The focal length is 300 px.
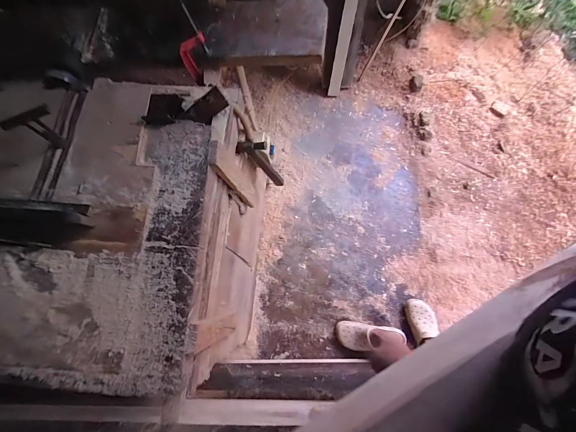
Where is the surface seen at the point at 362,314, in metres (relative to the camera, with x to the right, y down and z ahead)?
(0.345, 0.455, 1.394)

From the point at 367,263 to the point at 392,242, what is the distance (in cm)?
16.6

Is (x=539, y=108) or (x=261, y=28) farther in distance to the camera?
(x=539, y=108)

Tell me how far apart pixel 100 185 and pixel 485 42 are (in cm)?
220.1

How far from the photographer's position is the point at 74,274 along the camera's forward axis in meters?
0.687

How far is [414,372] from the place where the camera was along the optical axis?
1.749 feet

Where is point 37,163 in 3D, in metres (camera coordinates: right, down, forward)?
(-0.648, -0.135, 0.783)

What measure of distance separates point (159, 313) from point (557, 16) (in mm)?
2724

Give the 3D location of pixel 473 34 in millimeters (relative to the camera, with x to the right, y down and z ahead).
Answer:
(1135, -1108, 1844)

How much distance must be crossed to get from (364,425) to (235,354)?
3.208 feet

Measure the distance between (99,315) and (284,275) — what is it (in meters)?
0.875

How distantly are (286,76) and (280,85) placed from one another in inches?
2.38

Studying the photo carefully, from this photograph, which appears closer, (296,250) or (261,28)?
(261,28)

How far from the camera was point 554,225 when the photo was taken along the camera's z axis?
1.544 m

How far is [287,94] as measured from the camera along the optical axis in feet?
5.636

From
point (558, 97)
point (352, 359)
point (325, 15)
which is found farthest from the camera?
point (558, 97)

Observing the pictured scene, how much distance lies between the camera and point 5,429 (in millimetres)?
1312

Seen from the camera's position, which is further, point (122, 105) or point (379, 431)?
point (122, 105)

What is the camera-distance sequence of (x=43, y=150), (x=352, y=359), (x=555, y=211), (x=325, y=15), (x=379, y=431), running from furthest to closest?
1. (x=555, y=211)
2. (x=352, y=359)
3. (x=325, y=15)
4. (x=43, y=150)
5. (x=379, y=431)

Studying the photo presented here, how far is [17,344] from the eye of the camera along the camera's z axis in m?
0.664

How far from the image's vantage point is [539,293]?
54.6cm

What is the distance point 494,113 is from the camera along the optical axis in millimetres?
1698

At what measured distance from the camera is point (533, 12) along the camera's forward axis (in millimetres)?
1842
